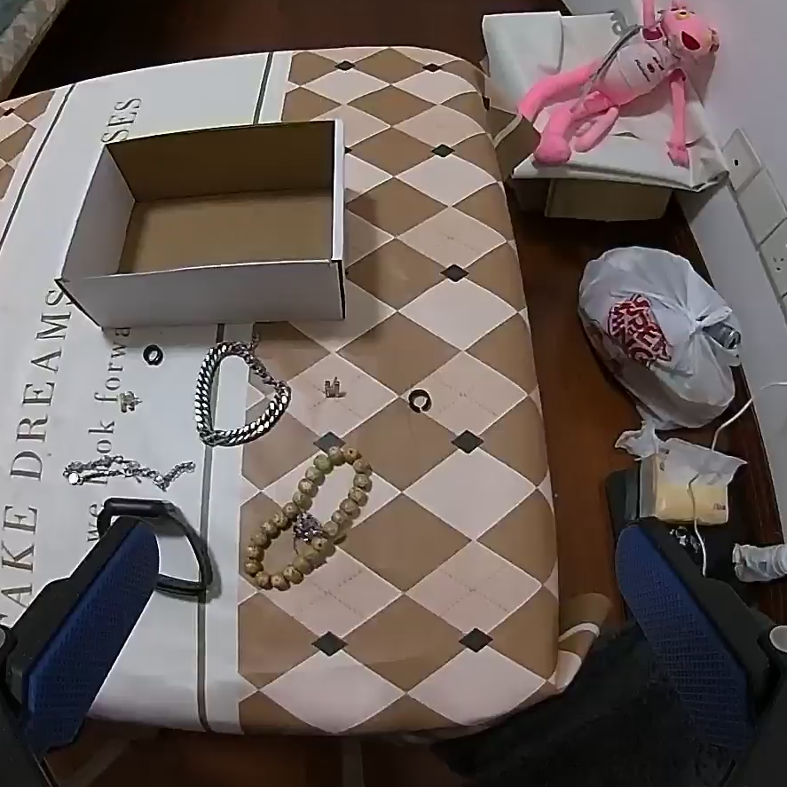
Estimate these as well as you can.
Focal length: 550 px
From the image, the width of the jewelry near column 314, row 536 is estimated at 1.5 in.
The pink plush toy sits 25.1 in from the camera.
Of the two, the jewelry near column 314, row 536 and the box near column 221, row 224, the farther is the box.
